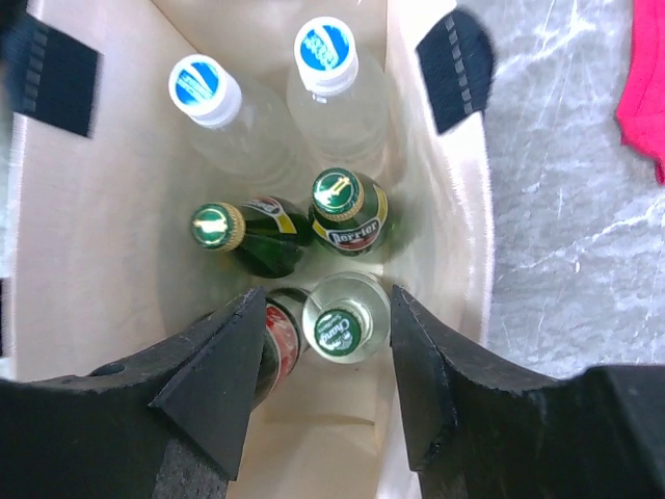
[INFO] the green cap at x=350, y=317 - width: 3 centimeters
[INFO] the canvas bag at x=95, y=239 vs the green cap at x=350, y=317 nearer: the canvas bag
[INFO] the cola bottle at x=278, y=337 observed depth: 25 centimeters
